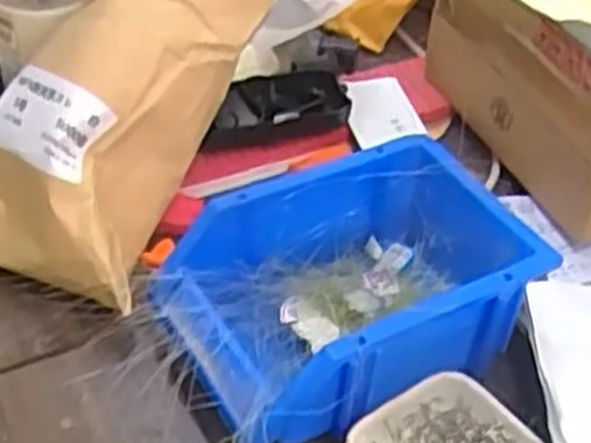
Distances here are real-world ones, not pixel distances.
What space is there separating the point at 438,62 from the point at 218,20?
0.20m

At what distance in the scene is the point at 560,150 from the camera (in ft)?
1.80

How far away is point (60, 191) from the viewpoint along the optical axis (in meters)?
0.49

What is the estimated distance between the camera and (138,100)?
517 mm

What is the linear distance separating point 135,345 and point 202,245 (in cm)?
6.4

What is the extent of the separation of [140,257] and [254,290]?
0.293ft

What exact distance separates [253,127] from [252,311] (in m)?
0.16

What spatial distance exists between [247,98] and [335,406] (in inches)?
10.98

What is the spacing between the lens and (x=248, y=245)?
1.673ft

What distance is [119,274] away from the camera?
507mm

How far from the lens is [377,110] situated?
0.65 meters

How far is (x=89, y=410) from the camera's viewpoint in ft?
1.56

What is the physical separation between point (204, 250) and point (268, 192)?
46 millimetres

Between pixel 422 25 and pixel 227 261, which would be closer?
pixel 227 261

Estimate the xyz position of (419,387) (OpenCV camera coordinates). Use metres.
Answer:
(0.062, 0.084, 0.470)

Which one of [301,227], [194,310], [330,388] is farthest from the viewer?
[301,227]

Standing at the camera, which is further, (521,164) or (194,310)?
(521,164)

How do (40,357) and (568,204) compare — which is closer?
(40,357)

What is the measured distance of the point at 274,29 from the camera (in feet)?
2.10

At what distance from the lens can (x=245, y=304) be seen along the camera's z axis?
497 mm

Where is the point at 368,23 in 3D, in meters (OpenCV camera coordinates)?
(0.058, -0.156, 0.738)

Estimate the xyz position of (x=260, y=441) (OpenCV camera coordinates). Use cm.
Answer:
(-1.6, 10.2, 43.3)

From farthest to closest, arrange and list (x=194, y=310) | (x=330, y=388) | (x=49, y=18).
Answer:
(x=49, y=18)
(x=194, y=310)
(x=330, y=388)
